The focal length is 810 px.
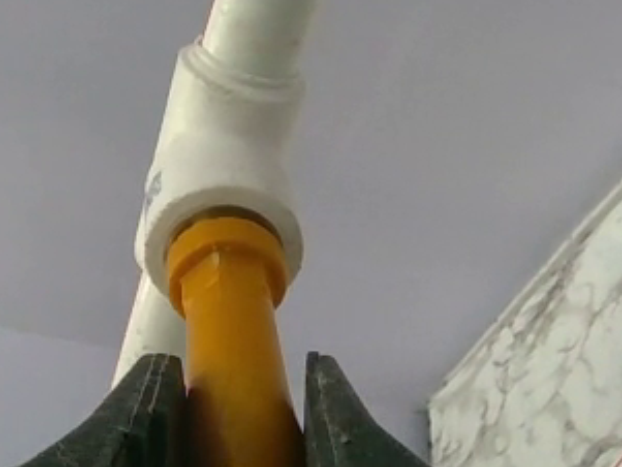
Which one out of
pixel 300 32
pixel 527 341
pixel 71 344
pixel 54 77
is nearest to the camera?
pixel 300 32

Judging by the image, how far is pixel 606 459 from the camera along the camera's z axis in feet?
2.05

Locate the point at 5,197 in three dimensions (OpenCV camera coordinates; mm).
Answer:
(-284, -33, 741)

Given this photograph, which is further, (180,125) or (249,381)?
(180,125)

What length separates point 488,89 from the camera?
0.64m

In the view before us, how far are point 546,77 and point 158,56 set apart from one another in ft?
0.98

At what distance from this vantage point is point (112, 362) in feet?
3.01

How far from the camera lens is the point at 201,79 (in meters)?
0.19

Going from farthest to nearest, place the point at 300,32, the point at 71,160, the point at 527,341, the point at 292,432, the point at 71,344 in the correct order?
the point at 71,344 > the point at 527,341 > the point at 71,160 > the point at 300,32 > the point at 292,432

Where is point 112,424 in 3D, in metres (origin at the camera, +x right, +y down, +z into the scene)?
(-0.026, 0.025, 0.105)

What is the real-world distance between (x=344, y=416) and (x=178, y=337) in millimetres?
133

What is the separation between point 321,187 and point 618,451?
1.071ft

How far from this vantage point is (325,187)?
0.73m

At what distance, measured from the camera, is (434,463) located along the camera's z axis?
90.3cm

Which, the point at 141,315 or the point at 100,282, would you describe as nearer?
the point at 141,315

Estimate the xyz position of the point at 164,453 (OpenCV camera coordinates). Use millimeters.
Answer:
(-21, 32, 114)

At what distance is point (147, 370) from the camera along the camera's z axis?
0.435 ft

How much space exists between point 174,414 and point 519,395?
694 mm

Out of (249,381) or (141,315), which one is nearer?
(249,381)

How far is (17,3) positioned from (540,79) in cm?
39.6

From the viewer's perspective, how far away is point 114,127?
0.68 m

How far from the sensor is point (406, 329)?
0.89 meters

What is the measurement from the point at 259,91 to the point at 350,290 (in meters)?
0.66
